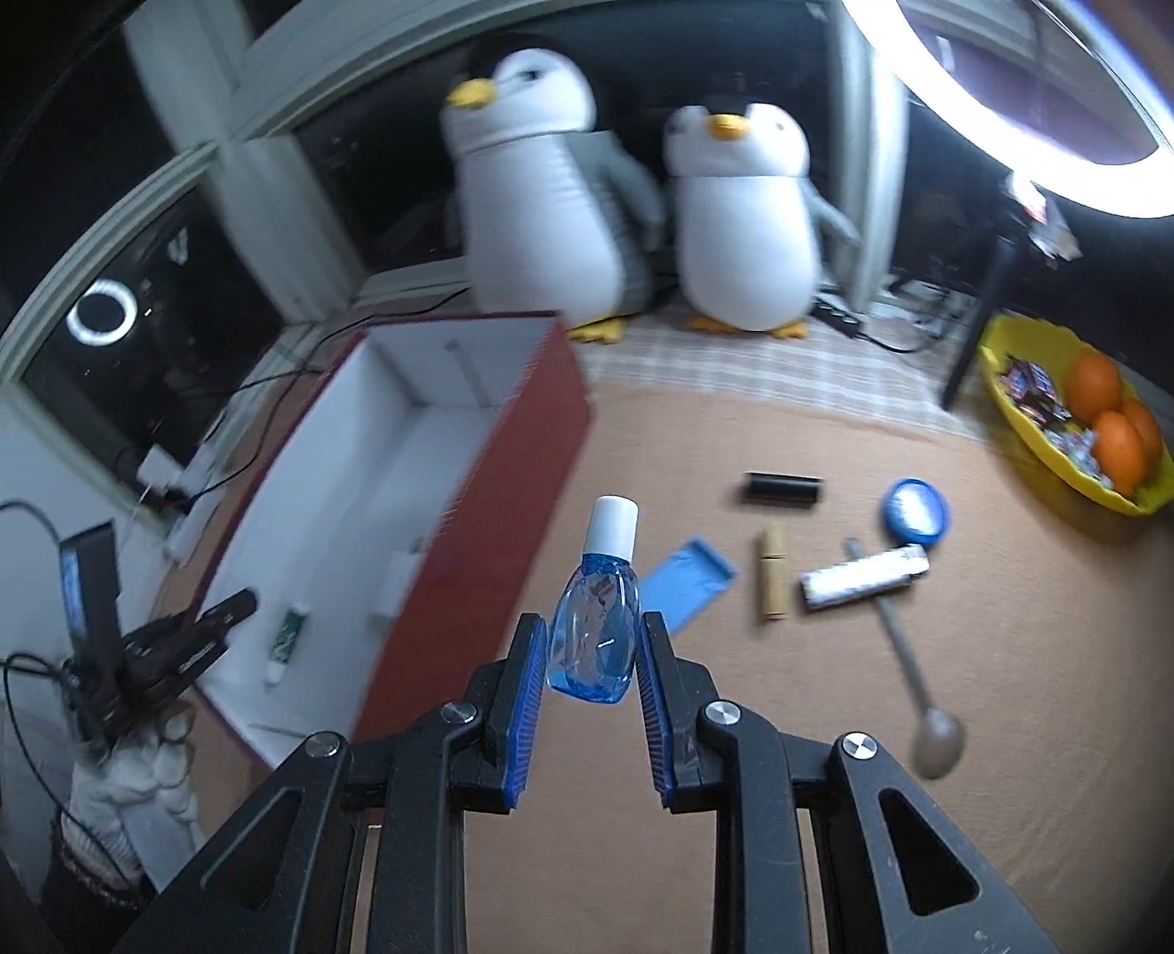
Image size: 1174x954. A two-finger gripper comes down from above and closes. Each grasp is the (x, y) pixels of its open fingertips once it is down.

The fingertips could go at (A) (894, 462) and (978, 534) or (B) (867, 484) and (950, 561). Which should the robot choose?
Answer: B

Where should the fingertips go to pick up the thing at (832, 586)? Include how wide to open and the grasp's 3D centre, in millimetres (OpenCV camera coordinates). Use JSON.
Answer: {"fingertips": [[871, 539], [925, 597]], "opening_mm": 53, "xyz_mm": [195, 37, 236]}

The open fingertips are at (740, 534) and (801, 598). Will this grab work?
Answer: No

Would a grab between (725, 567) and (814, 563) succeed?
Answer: Yes

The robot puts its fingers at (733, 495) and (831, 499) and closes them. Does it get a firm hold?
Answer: Yes

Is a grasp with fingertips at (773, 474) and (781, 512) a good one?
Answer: Yes

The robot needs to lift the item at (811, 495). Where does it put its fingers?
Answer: [[782, 471], [783, 517]]

